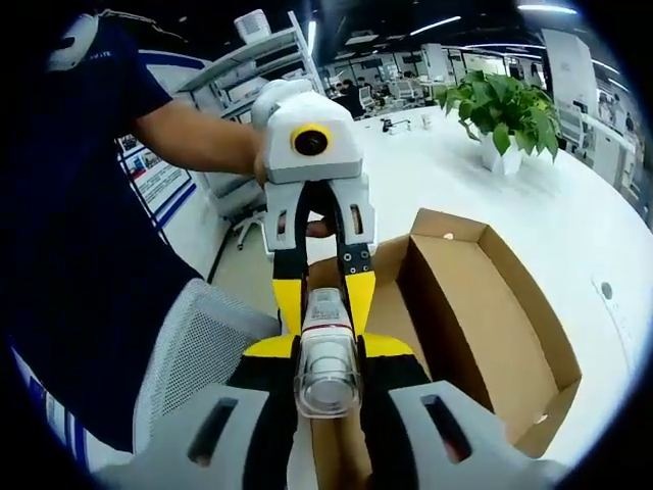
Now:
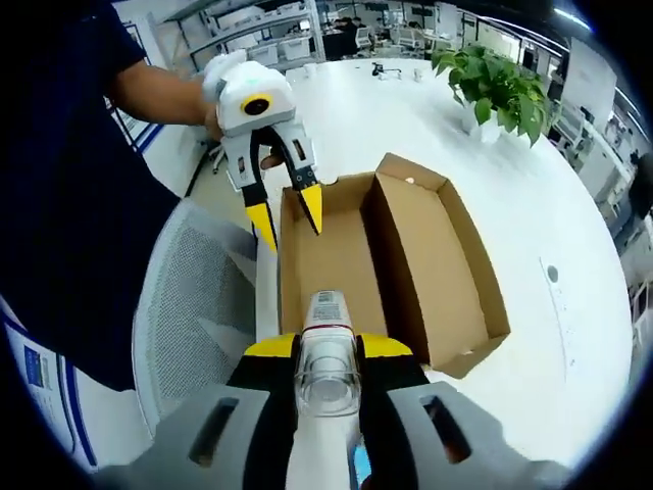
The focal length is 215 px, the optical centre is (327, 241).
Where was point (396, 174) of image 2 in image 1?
[433, 232]
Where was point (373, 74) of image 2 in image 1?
[384, 130]
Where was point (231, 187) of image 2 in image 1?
[257, 263]
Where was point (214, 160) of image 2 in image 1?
[238, 236]
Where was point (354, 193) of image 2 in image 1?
[388, 263]
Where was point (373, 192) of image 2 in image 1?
[411, 258]
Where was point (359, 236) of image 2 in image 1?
[400, 311]
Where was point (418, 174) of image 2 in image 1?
[456, 226]
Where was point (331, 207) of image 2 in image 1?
hidden
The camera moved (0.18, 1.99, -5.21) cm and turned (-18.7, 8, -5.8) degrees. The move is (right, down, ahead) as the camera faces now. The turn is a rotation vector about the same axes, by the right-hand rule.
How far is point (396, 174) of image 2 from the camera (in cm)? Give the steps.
Match in image 1: (433, 232)
Lens distortion: too large to triangulate
Depth ≈ 33.7 cm
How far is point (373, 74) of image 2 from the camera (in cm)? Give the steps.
Match in image 1: (384, 130)
Lens distortion: too large to triangulate
Depth ≈ 85.8 cm
